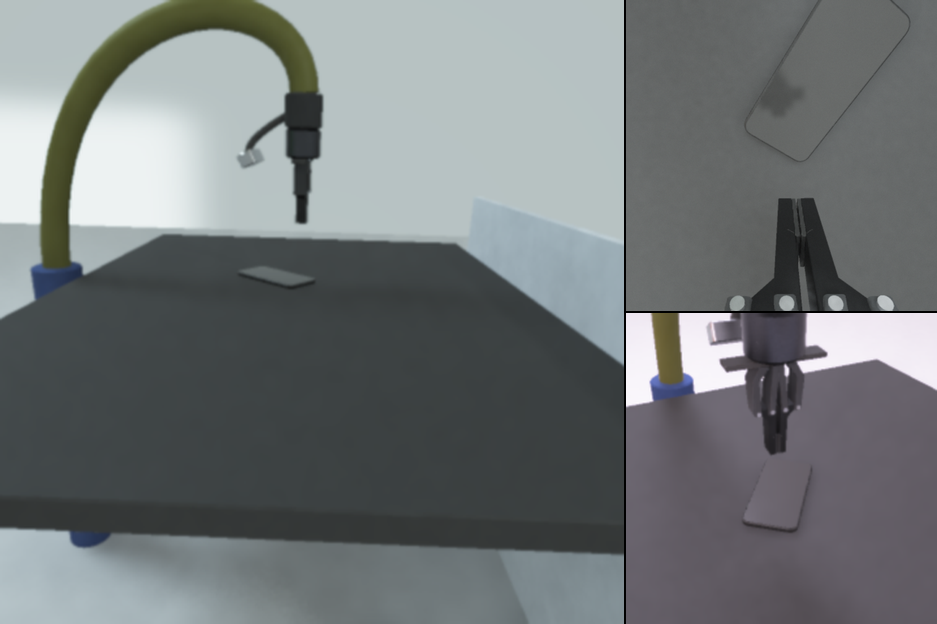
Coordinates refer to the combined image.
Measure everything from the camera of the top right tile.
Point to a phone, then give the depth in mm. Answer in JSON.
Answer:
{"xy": [825, 72], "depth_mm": 197}

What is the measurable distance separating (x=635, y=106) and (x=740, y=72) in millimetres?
104

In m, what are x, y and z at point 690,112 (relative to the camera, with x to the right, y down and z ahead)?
(-0.086, -0.041, 0.214)

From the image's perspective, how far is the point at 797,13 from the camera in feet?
0.603

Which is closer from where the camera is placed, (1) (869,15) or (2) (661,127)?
(1) (869,15)

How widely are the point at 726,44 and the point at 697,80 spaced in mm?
41

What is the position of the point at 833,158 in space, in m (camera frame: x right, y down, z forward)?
(0.055, 0.003, 0.244)

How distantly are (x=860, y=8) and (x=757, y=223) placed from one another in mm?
239

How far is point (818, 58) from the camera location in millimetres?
192

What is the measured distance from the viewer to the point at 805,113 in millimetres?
213

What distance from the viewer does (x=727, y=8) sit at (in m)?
0.180

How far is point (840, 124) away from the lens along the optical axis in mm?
228

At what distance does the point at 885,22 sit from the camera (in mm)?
183

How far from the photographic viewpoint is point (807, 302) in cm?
35.5

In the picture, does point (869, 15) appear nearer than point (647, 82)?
Yes

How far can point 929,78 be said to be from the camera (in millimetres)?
213

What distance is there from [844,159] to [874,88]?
76 millimetres
